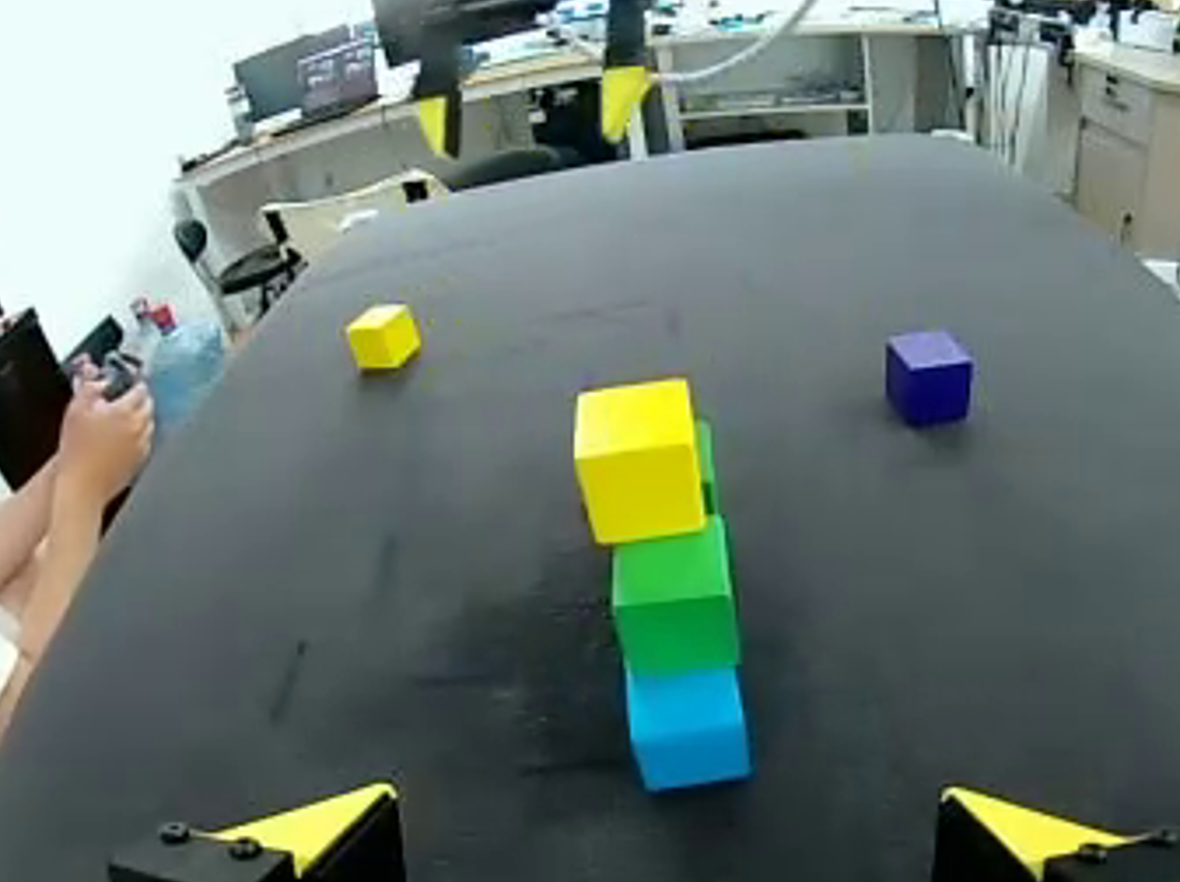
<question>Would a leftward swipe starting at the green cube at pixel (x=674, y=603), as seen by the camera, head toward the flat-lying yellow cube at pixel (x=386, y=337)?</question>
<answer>yes</answer>
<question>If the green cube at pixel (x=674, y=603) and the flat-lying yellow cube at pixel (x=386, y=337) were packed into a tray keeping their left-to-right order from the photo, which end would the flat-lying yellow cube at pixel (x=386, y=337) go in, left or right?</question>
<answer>left</answer>
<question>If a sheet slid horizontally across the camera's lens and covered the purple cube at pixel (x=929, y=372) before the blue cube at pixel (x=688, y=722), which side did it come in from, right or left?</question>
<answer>right</answer>
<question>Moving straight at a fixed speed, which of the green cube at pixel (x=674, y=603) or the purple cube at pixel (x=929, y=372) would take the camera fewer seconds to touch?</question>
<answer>the green cube</answer>
